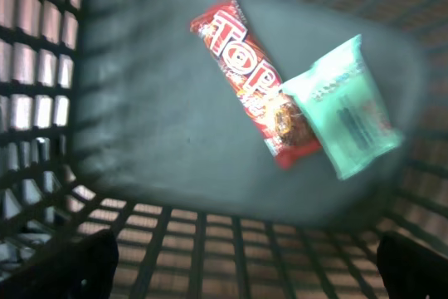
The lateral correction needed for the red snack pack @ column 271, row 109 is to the right.
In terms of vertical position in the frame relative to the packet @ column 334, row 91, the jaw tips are further down.
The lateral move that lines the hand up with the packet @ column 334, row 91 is 8.9 centimeters right.
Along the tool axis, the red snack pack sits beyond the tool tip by 19.3 centimeters.
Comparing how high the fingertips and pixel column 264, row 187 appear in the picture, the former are lower.
